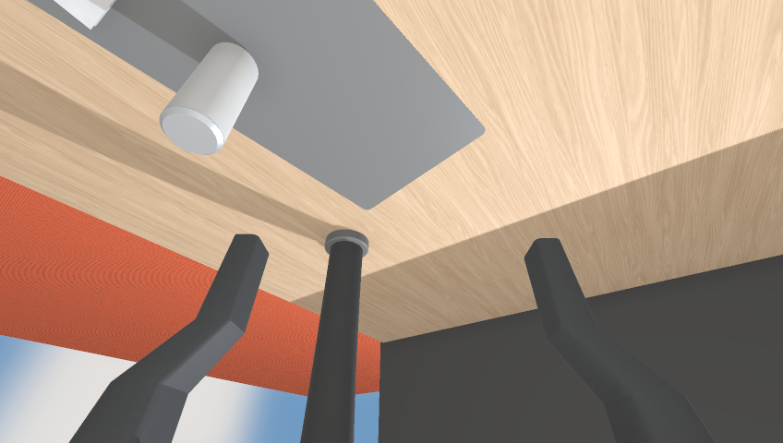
how far r the fingers from the point at (252, 12)
Use millimeters. Around 345 millimeters, I'd say.
Let me know if the point at (303, 77) or the can at (210, 100) is nearer to the fingertips. It's the can at (210, 100) that's closer.
Tell me if the tool tip is pointed at the point at (467, 5) with no more than 50 millimeters of miss. nope
Tell me the along-axis distance from the gripper's tips to the point at (467, 5). Use millimeters. Around 312 millimeters forward.
